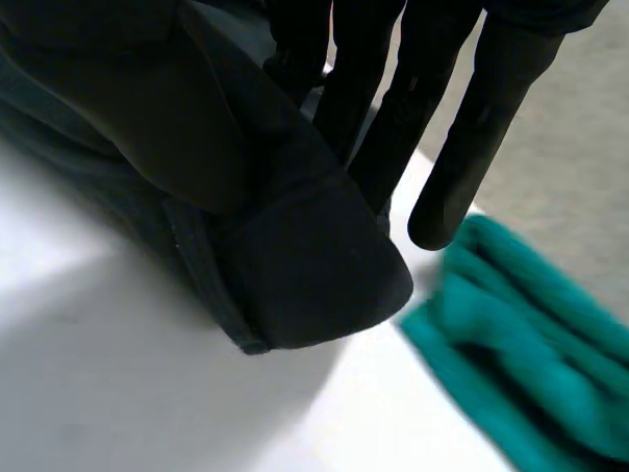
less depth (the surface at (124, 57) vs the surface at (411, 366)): the surface at (124, 57)
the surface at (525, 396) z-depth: 21.6 cm
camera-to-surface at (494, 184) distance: 60.4 cm
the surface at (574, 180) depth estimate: 56.2 cm
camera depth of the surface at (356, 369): 19.2 cm
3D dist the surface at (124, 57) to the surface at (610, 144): 63.1 cm
